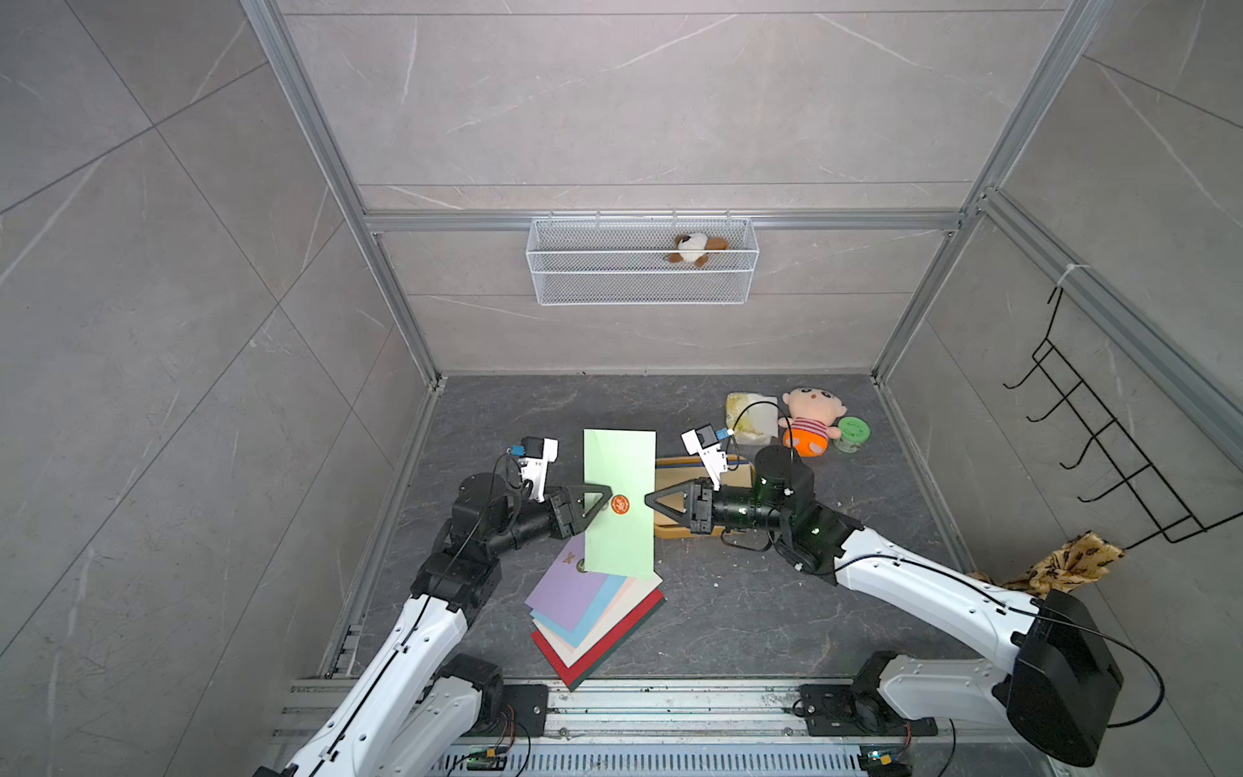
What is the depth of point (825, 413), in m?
1.05
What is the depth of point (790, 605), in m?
0.86
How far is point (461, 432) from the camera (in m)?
1.12
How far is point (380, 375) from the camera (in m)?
1.03
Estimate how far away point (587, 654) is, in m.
0.79
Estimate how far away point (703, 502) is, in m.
0.63
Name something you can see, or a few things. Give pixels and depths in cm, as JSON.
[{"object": "red envelope", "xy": [573, 675], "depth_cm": 77.9}]
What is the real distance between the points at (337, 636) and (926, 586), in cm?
96.4
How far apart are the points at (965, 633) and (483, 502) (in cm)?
52.4
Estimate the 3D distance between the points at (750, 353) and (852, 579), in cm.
77.6
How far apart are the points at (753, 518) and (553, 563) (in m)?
0.45
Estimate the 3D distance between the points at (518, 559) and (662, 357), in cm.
62.1
